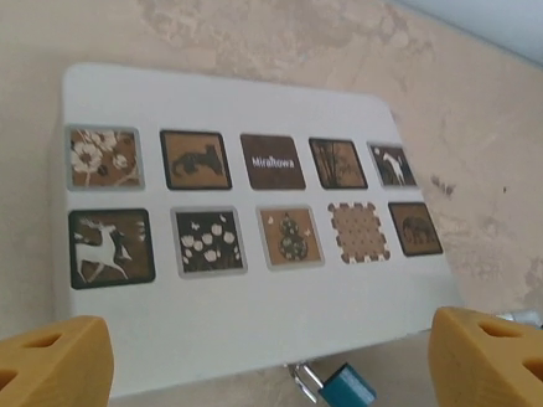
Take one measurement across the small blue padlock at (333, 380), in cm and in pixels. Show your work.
Actual span ≈ 2.4 cm
Endpoints: (322, 397), (345, 364)
Span in pixels = sqrt((345 - 322)^2 + (397 - 364)^2) = 40 px
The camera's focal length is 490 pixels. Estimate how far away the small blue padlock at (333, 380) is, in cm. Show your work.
Distance from the camera = focal length * actual span / span in pixels = 490 * 2.4 / 40 = 29.4 cm
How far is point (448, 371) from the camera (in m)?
0.087
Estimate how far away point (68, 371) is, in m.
0.077
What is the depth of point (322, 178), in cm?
31.6
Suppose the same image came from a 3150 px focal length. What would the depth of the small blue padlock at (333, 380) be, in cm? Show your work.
Distance from the camera = focal length * actual span / span in pixels = 3150 * 2.4 / 40 = 189.0 cm
